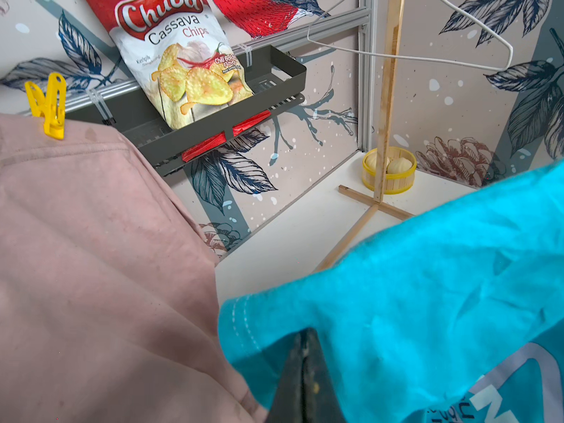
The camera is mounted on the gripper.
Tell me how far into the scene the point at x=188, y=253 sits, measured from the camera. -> ~36.2 cm.
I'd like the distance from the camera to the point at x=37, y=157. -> ~20.0 cm.
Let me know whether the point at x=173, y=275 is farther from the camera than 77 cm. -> No.
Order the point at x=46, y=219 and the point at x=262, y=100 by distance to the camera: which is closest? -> The point at x=46, y=219.
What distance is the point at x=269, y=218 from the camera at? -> ~77.9 cm.
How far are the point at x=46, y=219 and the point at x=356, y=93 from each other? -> ~91.3 cm.
